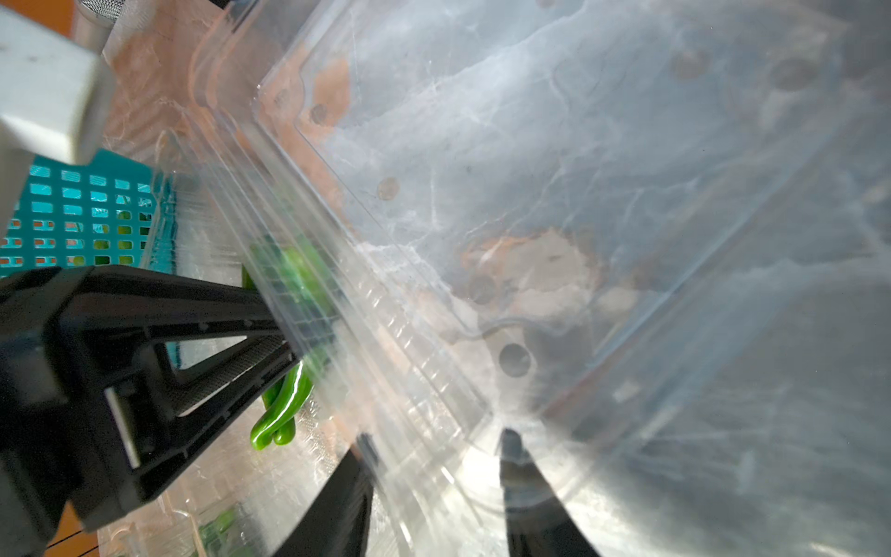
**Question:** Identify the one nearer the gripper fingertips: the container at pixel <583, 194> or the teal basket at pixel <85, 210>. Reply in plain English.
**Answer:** The fingertips lie closer to one of the container at pixel <583, 194> and the teal basket: the container.

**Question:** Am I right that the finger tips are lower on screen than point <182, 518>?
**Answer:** No.

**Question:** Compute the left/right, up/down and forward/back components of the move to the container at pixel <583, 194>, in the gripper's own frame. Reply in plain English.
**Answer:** In the end effector's own frame, reaching the container at pixel <583, 194> takes a move of 4.5 cm right, 6.5 cm up and 3.4 cm forward.

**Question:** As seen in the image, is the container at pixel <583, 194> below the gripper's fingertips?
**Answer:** No.

